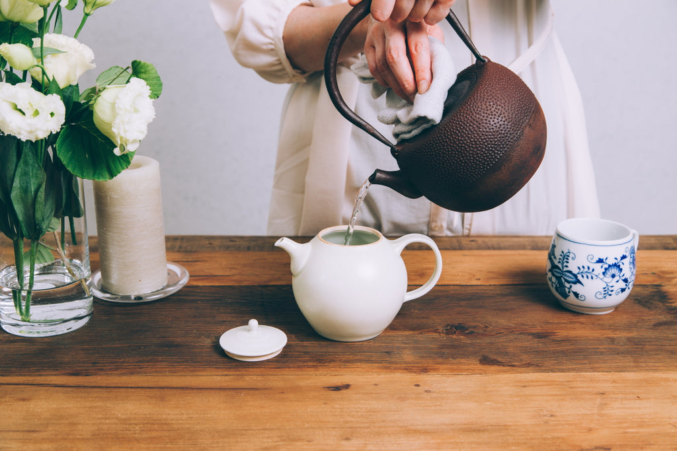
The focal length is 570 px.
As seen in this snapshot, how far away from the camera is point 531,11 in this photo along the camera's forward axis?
109cm

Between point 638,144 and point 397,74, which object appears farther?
point 638,144

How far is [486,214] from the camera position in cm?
116

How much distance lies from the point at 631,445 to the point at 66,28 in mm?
1964

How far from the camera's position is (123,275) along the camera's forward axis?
833 mm

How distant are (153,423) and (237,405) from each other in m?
0.09

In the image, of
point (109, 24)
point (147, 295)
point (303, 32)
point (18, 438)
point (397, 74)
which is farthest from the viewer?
point (109, 24)

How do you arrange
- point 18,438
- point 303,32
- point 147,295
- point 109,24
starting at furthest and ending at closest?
point 109,24 → point 303,32 → point 147,295 → point 18,438

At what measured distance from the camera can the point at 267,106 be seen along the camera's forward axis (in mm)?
2027

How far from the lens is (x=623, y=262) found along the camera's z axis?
30.9 inches

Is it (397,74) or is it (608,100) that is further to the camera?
(608,100)

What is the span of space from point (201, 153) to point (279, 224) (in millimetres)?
901

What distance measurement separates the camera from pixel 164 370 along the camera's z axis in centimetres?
68

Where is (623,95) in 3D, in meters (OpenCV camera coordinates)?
(1.05, -0.48, 2.08)

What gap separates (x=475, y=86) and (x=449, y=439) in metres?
0.40

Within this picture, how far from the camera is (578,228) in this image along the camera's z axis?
91 centimetres

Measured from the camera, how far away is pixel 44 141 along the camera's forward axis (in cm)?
68

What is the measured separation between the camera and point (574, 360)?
710 mm

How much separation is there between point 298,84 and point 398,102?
0.49 m

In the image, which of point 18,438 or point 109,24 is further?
point 109,24

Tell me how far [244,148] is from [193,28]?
0.44 m

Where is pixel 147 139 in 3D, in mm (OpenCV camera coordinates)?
(-684, -307, 2020)

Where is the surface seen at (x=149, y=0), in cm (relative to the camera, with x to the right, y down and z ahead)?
(-62, -75, 187)
